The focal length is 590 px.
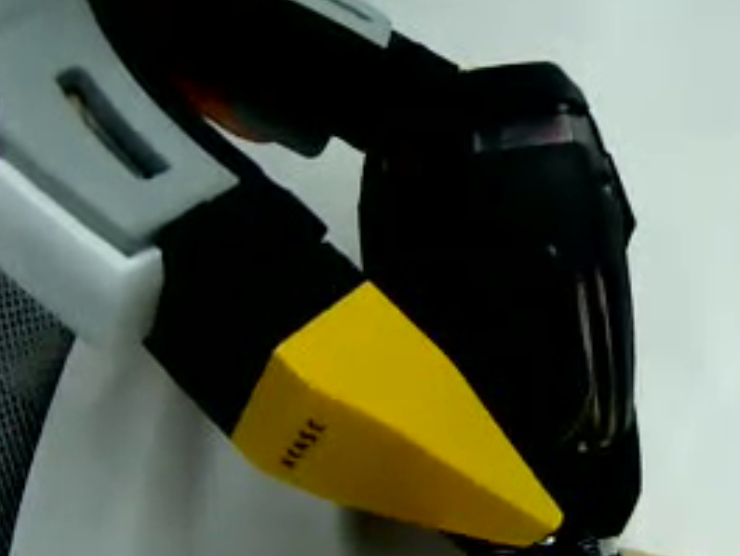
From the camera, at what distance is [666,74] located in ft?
0.78

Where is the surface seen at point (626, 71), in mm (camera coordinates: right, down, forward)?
(115, -98, 245)

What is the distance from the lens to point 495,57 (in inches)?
11.05

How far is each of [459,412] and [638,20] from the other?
0.948 feet

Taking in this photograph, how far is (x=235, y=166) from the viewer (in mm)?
88

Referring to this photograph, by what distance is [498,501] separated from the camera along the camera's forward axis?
3.14 inches

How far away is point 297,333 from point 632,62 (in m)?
0.24

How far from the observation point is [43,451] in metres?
0.18

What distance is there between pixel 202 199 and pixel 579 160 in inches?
2.12

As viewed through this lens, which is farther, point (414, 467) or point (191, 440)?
point (191, 440)

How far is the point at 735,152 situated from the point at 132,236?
0.683 feet

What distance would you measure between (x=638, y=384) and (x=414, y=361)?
86 mm

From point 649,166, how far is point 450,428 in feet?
0.52

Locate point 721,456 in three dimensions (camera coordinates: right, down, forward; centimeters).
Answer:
(8.1, 4.4, 11.8)

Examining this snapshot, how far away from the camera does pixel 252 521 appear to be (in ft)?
0.47

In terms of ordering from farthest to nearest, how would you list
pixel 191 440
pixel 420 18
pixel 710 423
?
pixel 420 18
pixel 191 440
pixel 710 423

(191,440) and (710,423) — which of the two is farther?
(191,440)

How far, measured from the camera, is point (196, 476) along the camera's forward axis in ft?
0.52

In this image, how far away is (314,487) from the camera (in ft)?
0.28

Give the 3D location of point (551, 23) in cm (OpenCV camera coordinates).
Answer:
(9.5, -14.3, 29.8)

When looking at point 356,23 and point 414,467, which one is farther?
point 356,23

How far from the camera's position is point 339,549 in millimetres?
133

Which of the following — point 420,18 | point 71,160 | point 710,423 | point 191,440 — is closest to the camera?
point 71,160
